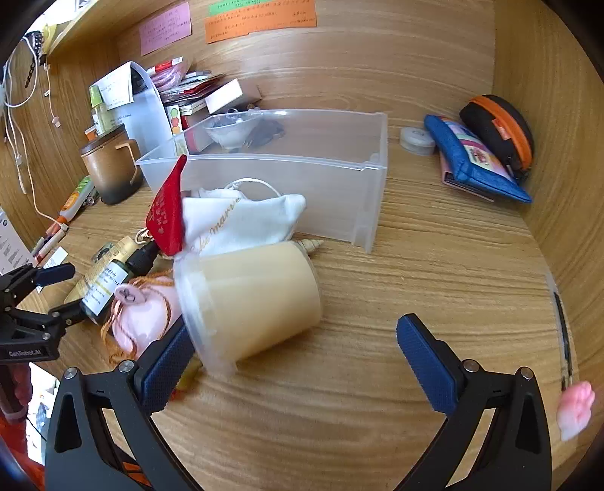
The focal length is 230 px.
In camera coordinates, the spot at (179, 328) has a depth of 0.087 m.
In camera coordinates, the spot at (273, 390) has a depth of 0.118 m.
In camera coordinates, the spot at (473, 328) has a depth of 0.129 m.
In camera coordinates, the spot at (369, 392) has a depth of 0.112 m.
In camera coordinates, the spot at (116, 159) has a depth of 0.251 m.
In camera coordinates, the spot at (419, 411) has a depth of 0.098 m.
